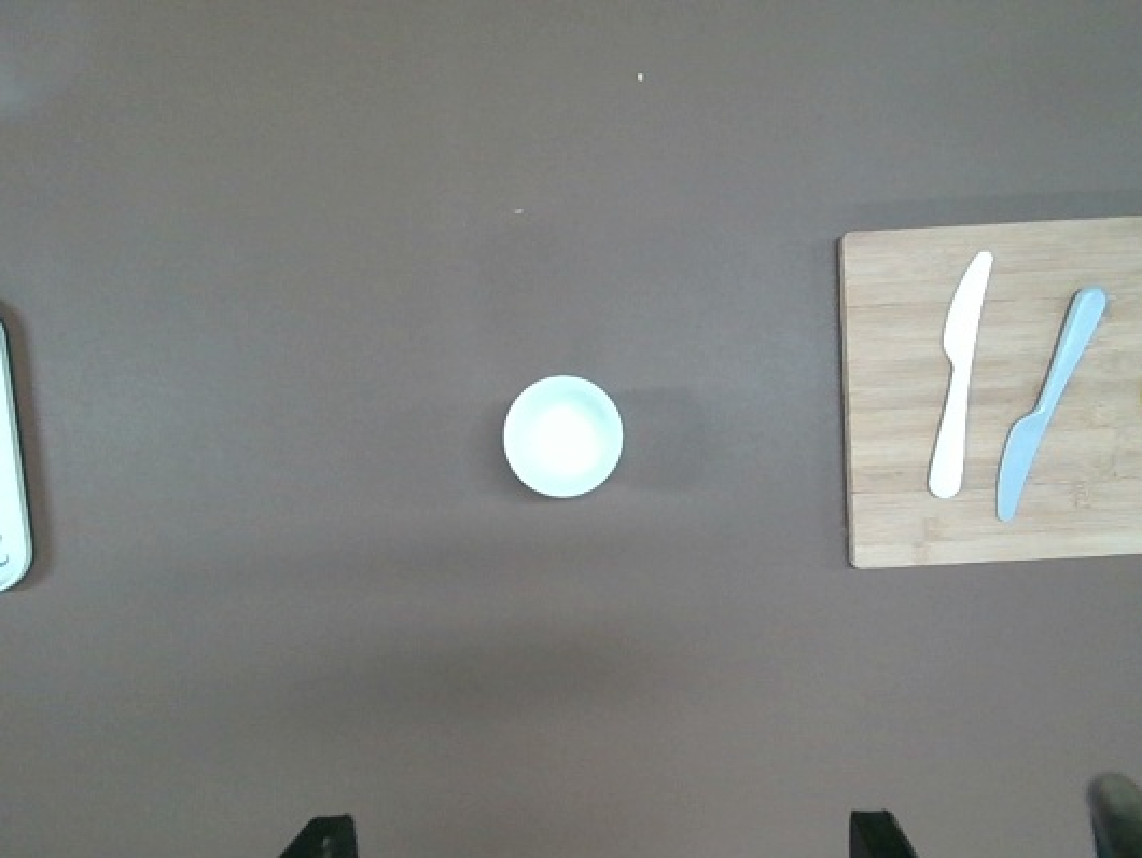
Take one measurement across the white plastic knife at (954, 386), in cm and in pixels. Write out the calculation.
Real size: about 16.6 cm
Edge pixels: (940, 497), (972, 260)
Size in the image = sqrt((972 - 940)^2 + (497 - 260)^2) = 239 px
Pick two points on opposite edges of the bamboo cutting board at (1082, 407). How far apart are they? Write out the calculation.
Real size: about 23.6 cm
Edge pixels: (1072, 220), (1090, 554)
Size in the image = sqrt((1090 - 1072)^2 + (554 - 220)^2) = 334 px
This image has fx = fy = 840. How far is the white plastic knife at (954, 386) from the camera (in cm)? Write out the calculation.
Distance = focal length * real size / size in the image = 840 * 16.6 / 239 = 58.3 cm
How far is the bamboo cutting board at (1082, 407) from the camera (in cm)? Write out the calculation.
Distance = focal length * real size / size in the image = 840 * 23.6 / 334 = 59.4 cm
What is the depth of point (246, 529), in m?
0.618
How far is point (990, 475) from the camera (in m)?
0.597
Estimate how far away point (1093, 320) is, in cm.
58.1
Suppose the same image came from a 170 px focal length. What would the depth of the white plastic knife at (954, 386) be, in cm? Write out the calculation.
Distance = focal length * real size / size in the image = 170 * 16.6 / 239 = 11.8 cm
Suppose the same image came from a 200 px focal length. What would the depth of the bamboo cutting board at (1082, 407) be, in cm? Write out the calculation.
Distance = focal length * real size / size in the image = 200 * 23.6 / 334 = 14.1 cm
